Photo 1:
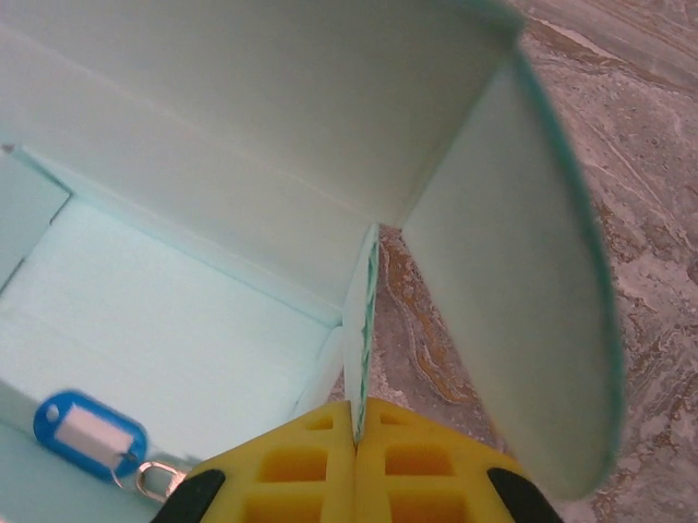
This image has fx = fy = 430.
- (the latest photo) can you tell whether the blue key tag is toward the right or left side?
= left
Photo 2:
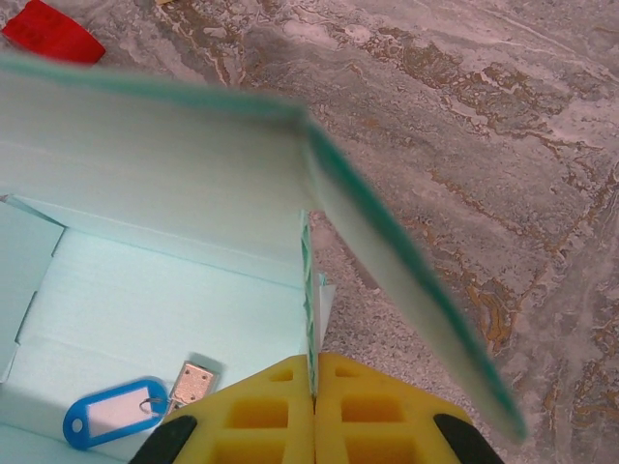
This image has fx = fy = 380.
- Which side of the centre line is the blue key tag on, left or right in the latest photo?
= left
